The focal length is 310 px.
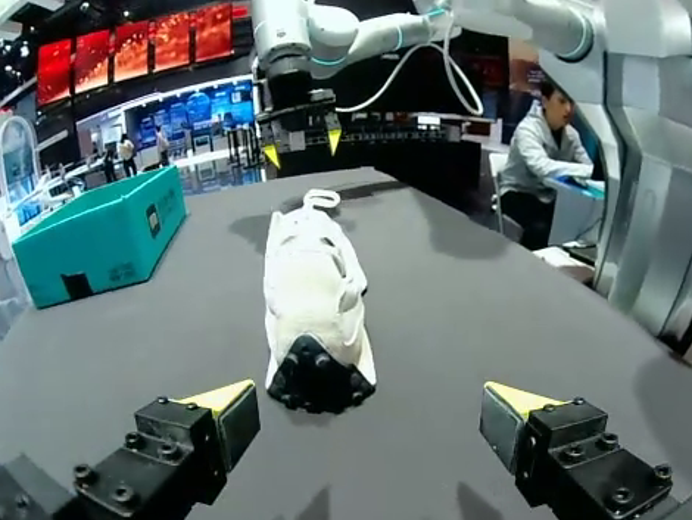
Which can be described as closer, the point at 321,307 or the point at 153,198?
the point at 321,307

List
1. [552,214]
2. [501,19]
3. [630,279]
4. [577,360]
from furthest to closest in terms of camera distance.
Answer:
[552,214] > [630,279] > [501,19] > [577,360]

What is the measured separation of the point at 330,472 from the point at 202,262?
41.0 cm

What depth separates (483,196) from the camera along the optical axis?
301.7cm

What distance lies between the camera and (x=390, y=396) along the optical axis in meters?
0.232

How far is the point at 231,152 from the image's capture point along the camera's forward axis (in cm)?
485.1

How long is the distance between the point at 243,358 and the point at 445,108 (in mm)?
3002

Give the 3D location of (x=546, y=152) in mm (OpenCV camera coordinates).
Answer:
(977, -556, 1251)

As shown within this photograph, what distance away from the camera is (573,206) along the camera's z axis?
971 millimetres

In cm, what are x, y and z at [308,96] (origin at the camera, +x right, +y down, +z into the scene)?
(-6.5, -25.7, 44.3)

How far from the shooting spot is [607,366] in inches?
8.37

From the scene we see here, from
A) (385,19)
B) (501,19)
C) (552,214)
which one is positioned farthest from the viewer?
(552,214)

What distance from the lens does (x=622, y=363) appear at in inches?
8.25

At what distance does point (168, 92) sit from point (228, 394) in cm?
646.2

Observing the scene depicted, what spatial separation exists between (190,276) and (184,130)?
5.819 meters

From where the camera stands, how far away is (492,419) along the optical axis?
80mm

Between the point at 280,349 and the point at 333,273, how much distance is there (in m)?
0.063

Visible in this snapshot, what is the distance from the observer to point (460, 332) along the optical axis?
29.4 centimetres

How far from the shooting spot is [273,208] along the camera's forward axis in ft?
2.382

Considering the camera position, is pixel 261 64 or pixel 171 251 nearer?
pixel 261 64

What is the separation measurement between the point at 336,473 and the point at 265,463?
5.1 cm

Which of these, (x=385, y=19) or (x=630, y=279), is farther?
(x=385, y=19)

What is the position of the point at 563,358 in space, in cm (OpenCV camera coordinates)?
(20.7, 9.4, 23.6)
